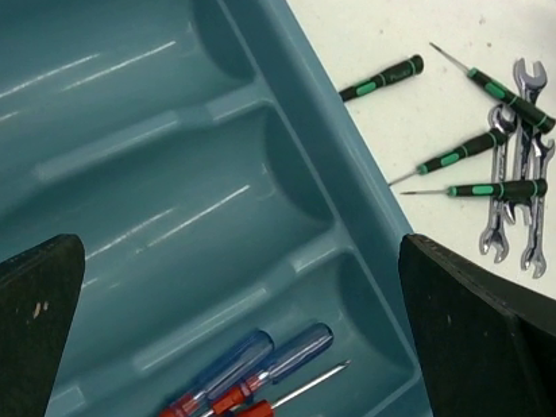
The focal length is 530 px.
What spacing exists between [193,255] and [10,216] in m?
0.13

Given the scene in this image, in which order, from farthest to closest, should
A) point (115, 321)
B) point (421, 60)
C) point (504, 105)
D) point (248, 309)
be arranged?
point (504, 105)
point (421, 60)
point (115, 321)
point (248, 309)

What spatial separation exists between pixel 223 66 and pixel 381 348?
24.2 cm

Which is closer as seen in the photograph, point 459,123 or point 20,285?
point 20,285

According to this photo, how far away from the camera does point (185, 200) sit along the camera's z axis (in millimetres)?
378

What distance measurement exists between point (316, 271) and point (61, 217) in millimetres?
173

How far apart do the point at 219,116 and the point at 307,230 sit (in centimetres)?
10.5

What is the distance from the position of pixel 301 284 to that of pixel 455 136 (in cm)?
23.1

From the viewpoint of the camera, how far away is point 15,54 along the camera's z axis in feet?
1.13

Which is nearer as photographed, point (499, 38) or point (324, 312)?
point (324, 312)

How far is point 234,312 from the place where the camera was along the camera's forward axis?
318 mm

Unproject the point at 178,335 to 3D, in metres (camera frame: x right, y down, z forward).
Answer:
(-0.057, 0.072, 0.302)

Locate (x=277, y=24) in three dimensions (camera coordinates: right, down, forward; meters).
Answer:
(-0.001, -0.123, 0.349)

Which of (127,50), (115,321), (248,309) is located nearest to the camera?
(248,309)

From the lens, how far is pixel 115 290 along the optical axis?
0.35 metres

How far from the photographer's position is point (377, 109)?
47.3 cm

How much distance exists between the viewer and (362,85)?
46.0 cm

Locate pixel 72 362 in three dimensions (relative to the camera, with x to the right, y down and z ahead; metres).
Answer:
(-0.131, 0.098, 0.335)

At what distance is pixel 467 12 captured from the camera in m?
0.54

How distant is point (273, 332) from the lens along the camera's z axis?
0.38 metres

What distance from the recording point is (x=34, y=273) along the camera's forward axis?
118mm

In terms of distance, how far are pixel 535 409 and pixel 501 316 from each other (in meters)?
0.01

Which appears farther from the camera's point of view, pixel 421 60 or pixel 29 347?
pixel 421 60
